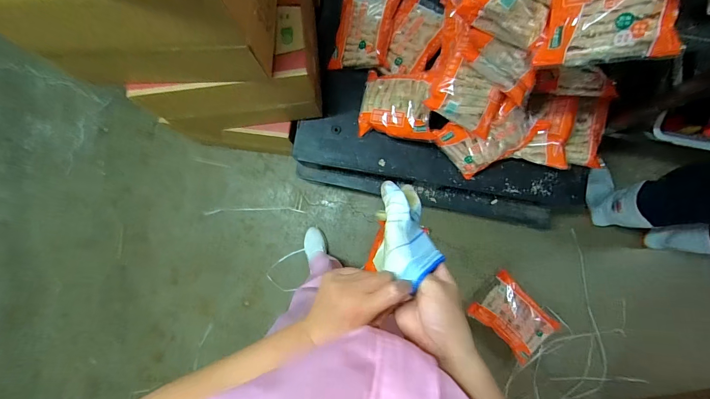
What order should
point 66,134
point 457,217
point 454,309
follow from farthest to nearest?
point 66,134 > point 457,217 > point 454,309

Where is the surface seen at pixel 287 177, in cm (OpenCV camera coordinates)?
(-29.6, -9.6, 145.5)

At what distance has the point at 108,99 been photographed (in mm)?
1494

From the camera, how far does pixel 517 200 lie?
1.25 meters

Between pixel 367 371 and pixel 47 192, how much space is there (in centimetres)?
183.5

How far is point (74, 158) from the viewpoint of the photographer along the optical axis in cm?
147.9

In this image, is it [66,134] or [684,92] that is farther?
[66,134]

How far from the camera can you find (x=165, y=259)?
1.42m

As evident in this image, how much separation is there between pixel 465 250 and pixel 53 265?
5.683 ft

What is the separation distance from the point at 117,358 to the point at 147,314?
238mm

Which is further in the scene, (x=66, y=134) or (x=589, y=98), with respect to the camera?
(x=66, y=134)

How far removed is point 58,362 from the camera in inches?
55.40

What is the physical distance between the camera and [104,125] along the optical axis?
1493 millimetres

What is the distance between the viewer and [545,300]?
54.78 inches

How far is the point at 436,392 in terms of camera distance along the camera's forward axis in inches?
10.64

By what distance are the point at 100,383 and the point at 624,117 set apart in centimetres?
225.2

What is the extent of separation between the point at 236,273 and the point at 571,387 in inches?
57.12

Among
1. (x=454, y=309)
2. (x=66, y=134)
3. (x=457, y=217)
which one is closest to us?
(x=454, y=309)

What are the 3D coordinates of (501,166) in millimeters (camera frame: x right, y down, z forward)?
(494, -113, 1115)

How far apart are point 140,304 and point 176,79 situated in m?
0.97

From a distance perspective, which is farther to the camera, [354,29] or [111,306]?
[111,306]

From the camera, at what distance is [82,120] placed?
1.49 metres

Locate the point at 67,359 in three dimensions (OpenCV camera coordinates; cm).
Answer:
(-121.9, 67.9, 141.4)
